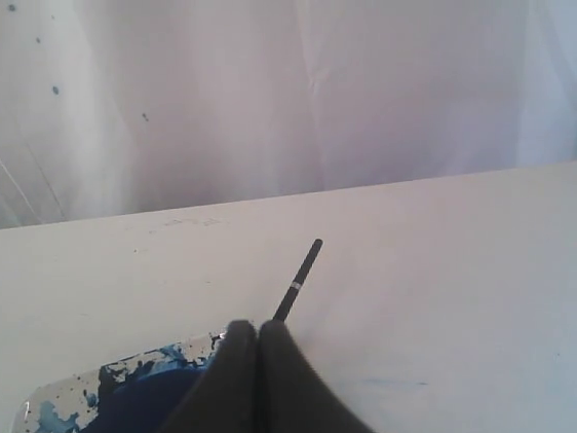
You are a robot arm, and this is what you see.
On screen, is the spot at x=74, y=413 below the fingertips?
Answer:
Yes.
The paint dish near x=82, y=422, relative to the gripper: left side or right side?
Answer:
The paint dish near x=82, y=422? left.
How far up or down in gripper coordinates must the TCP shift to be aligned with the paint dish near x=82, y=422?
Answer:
It's 23.5 cm down.
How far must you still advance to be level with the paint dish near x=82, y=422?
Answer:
25.0 cm from the fingertips.
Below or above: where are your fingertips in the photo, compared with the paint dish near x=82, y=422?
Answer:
In the photo, the fingertips are above the paint dish near x=82, y=422.
